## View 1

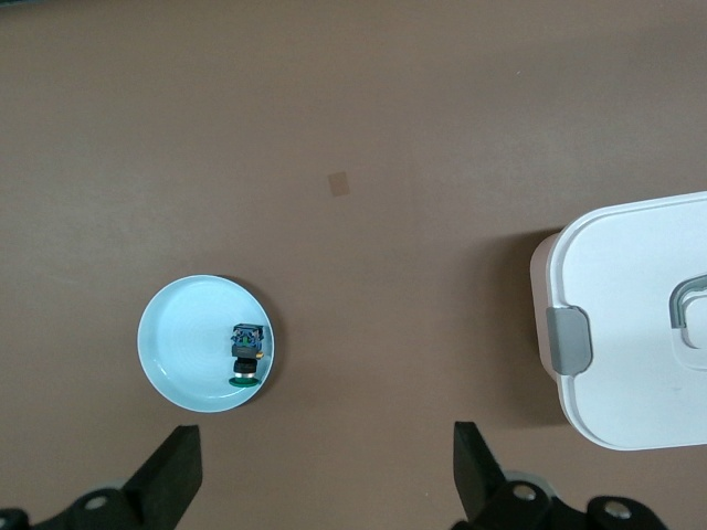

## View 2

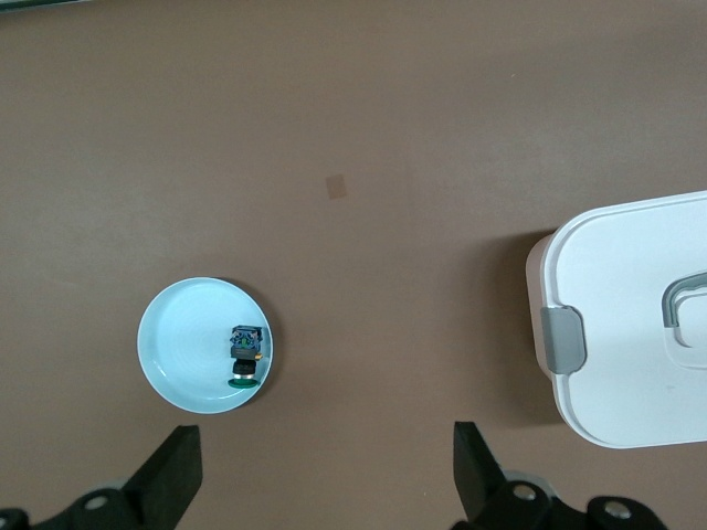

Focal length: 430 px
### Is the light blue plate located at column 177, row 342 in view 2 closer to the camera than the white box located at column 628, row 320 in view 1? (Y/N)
N

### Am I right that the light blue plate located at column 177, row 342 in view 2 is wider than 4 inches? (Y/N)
Y

